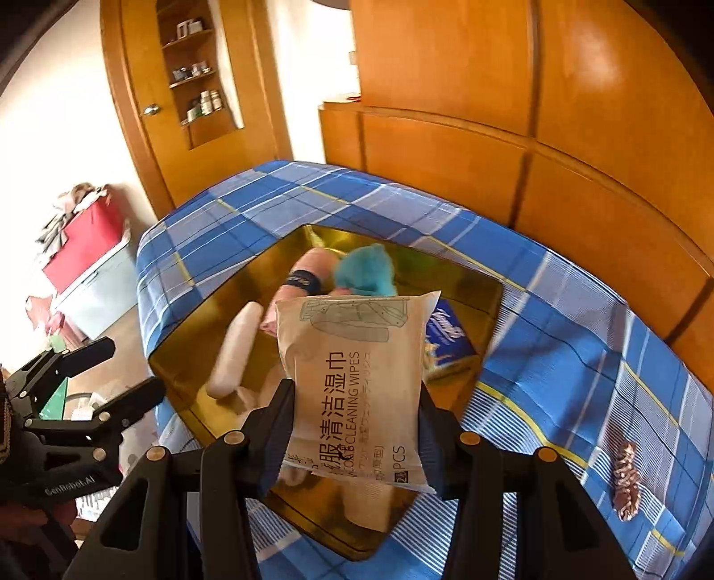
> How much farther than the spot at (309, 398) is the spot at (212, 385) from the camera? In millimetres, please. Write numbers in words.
one hundred eighteen millimetres
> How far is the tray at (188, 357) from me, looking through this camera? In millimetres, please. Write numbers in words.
two hundred seventy-one millimetres
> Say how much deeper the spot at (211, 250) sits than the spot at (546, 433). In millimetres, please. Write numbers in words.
two hundred forty-five millimetres
